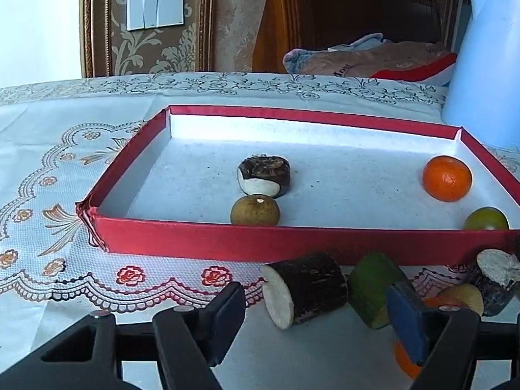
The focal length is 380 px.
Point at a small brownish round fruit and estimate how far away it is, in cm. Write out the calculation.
Pixel: (251, 209)
Endpoints: (231, 210), (279, 210)
Apparent size = 279 - 231 = 48 px
Real size ~ 3.0 cm
Distance = focal length * real size / apparent size = 380 * 3.0 / 48 = 23.8 cm
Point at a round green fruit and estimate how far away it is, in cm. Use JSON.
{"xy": [484, 218], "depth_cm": 24.7}
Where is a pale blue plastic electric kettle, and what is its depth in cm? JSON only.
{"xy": [500, 87], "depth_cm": 44.3}
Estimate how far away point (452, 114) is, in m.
0.505
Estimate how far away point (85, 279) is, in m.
0.194
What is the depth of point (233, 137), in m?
0.374
